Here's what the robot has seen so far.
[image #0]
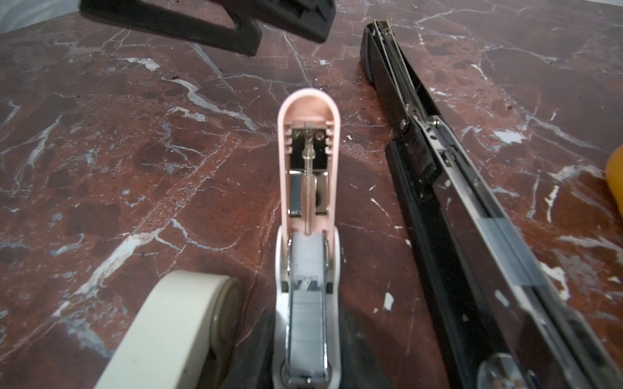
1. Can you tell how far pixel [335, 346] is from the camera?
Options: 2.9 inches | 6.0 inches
2.9 inches
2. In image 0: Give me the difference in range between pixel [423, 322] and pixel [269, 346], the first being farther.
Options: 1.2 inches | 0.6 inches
1.2 inches
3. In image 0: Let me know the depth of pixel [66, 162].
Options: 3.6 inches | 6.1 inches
6.1 inches
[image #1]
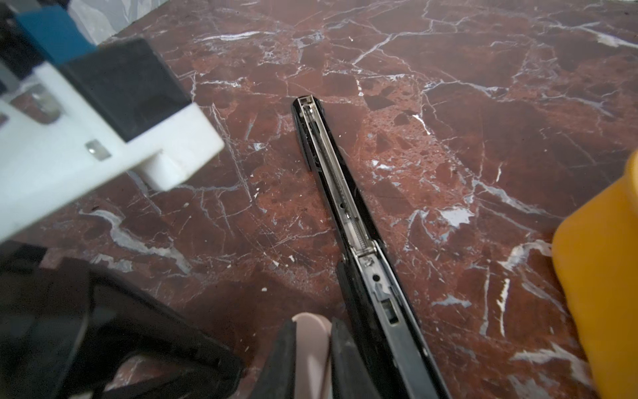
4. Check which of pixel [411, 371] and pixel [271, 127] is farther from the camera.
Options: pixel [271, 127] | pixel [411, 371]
pixel [271, 127]
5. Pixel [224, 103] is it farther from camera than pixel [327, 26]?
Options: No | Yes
No
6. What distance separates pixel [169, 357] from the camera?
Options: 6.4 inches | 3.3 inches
3.3 inches
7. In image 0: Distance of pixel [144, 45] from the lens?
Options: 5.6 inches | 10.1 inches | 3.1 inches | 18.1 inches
10.1 inches
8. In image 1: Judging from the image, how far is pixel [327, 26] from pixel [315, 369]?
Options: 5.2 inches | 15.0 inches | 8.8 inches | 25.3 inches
15.0 inches
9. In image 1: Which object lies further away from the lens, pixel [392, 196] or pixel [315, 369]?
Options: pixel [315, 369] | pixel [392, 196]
pixel [392, 196]
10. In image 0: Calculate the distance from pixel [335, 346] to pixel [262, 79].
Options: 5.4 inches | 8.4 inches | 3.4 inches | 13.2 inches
8.4 inches
